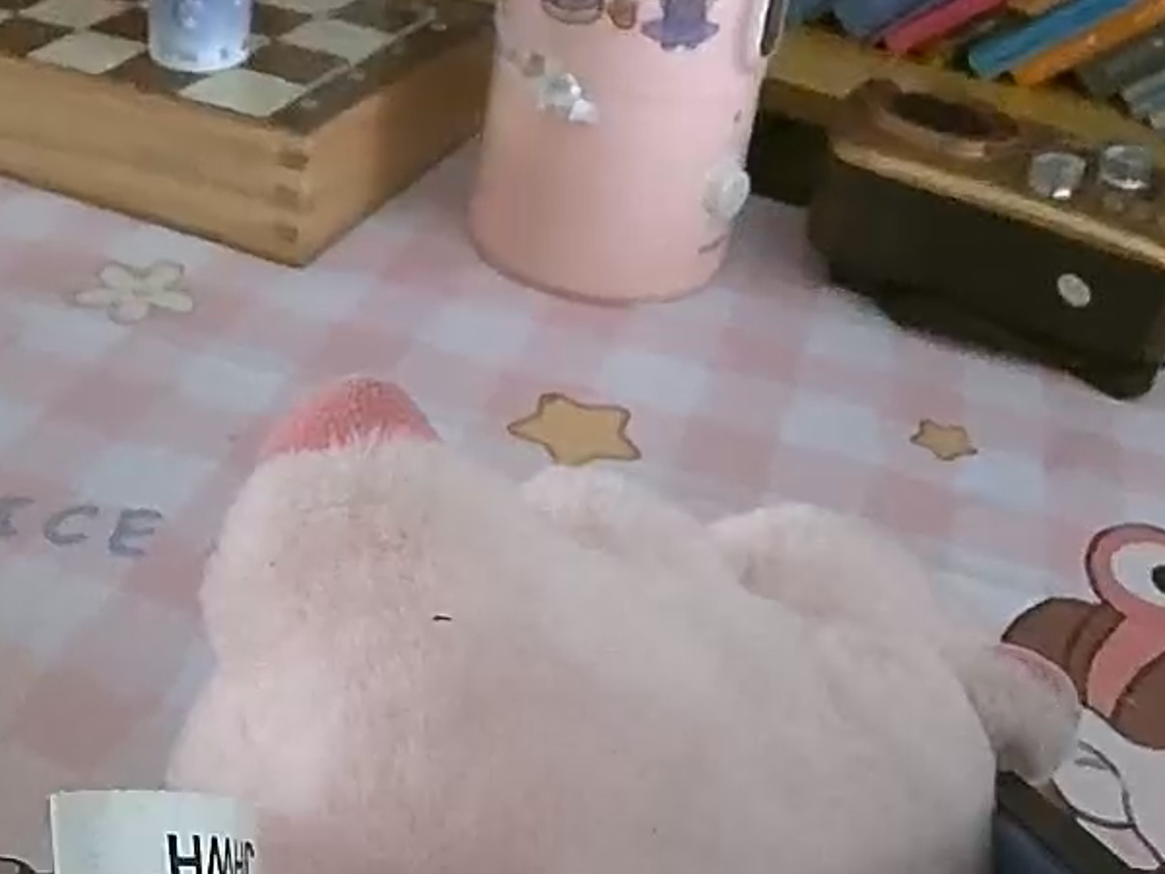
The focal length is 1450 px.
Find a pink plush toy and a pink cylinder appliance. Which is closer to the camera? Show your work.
Pink plush toy: at (579, 760), depth: about 10.6 cm
Pink cylinder appliance: at (637, 22), depth: about 39.8 cm
Comparison: 10.6 < 39.8
Closer: pink plush toy
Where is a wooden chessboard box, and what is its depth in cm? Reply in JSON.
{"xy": [94, 80], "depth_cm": 42.8}
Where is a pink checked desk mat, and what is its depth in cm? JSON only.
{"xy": [210, 391], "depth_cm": 37.8}
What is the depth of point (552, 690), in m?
0.11
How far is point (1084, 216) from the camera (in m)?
0.44
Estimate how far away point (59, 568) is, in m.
0.31
